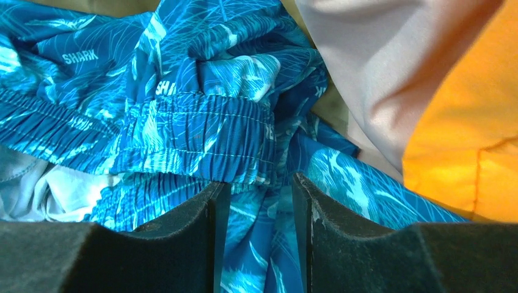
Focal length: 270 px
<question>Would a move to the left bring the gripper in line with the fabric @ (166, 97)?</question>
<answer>yes</answer>
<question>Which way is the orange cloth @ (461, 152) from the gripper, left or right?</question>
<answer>right</answer>
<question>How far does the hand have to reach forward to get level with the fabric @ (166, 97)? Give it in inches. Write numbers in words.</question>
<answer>one inch</answer>
